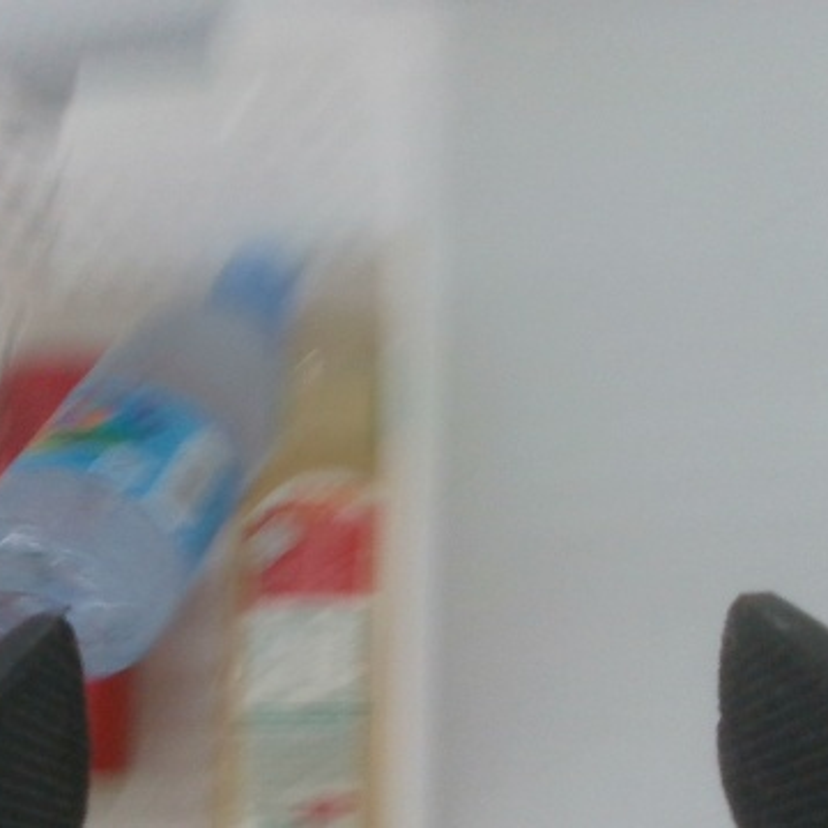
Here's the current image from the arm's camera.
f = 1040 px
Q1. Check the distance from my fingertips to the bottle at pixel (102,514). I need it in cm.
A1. 19

